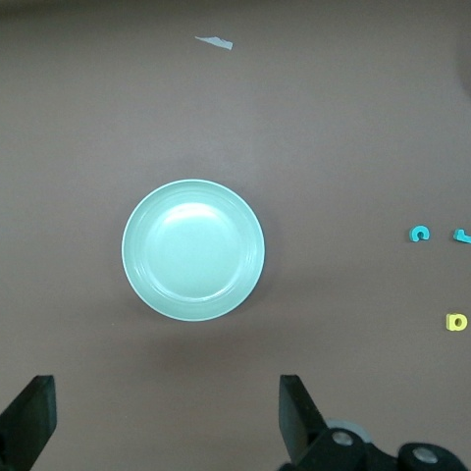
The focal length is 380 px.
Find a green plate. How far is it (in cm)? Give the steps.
Location: (192, 249)
Opposite edges: (122, 250), (264, 250)
Size in pixels = 264 - 122 = 142 px
Actual size: about 19.8 cm
Depth = focal length * actual size / size in pixels = 380 * 19.8 / 142 = 53.0 cm
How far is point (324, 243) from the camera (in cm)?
54.6
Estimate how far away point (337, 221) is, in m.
0.543
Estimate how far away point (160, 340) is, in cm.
56.3
